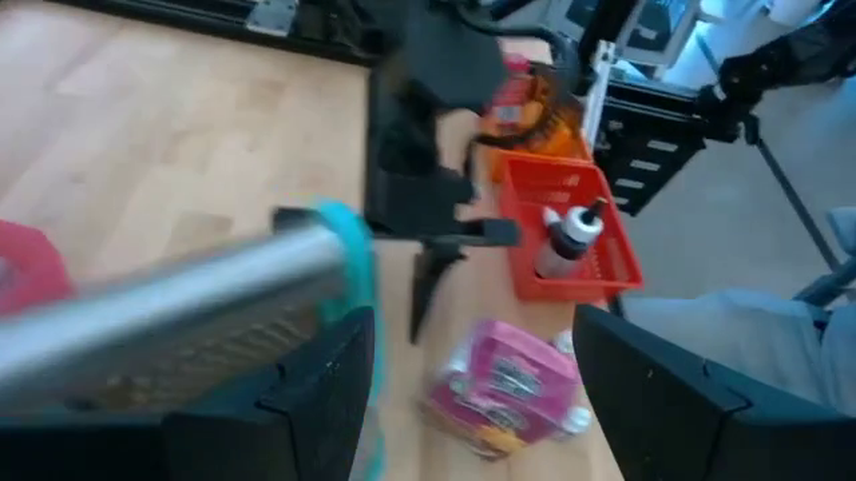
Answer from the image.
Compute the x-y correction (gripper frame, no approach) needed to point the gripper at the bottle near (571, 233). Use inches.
right by 4.2 inches, down by 2.3 inches

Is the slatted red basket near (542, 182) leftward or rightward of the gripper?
right

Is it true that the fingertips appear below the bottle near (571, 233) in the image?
yes

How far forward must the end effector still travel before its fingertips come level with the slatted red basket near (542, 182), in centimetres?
37.8 centimetres

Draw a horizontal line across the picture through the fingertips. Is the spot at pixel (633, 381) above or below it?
below

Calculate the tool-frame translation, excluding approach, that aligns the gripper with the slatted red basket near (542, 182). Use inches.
right by 4.4 inches, down by 1.7 inches

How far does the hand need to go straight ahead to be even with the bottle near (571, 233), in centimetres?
25.0 centimetres

